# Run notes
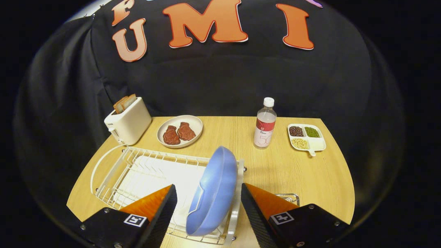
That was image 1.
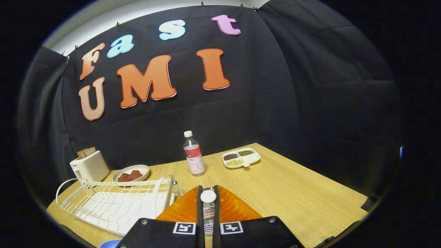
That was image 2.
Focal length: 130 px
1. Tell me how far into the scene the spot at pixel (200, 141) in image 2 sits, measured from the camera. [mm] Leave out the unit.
720
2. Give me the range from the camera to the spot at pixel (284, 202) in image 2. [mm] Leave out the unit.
245
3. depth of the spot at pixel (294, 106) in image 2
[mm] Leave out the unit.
795
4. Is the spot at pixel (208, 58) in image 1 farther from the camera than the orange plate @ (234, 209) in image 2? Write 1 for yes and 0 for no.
1
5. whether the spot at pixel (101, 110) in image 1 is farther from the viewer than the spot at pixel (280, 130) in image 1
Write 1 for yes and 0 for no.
1
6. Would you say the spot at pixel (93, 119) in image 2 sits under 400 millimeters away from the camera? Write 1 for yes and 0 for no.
0
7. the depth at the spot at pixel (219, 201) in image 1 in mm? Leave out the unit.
120
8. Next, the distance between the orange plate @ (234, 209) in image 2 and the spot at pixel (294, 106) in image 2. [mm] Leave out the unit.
879
